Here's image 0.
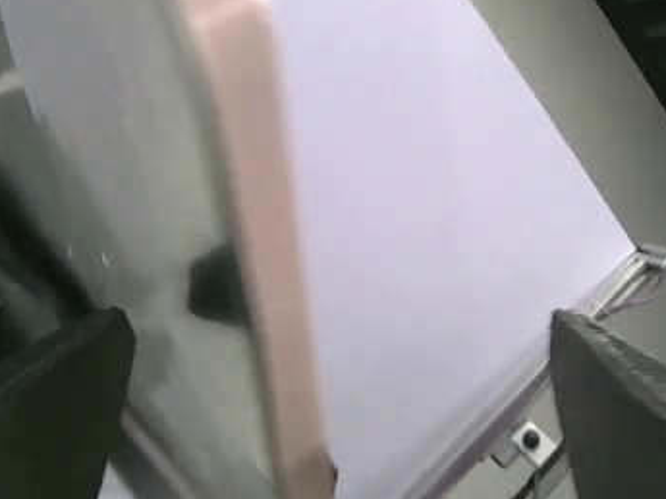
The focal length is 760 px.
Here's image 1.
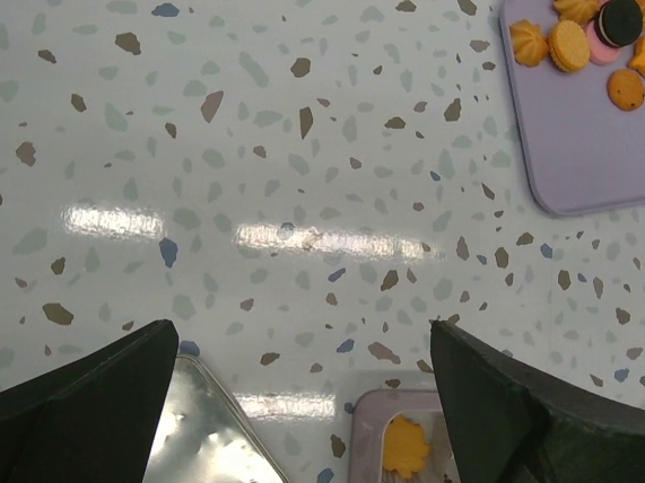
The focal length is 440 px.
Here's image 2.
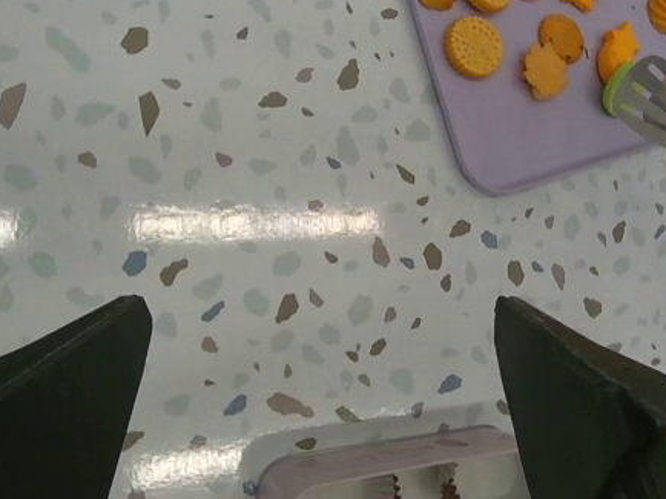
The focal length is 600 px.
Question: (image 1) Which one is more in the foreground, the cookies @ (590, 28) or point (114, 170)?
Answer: That would be point (114, 170).

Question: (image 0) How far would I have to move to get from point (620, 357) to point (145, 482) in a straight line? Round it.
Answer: 13 cm or so.

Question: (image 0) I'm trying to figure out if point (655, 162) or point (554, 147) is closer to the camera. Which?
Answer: The nearer one is point (554, 147).

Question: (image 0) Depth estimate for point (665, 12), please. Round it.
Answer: It's roughly 205 cm from the lens.

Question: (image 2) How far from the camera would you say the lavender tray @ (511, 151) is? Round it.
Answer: 45 cm, roughly.

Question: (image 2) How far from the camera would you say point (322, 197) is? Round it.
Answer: Estimated at 39 cm.

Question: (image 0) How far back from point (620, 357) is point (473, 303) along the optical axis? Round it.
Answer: Around 77 cm deeper.

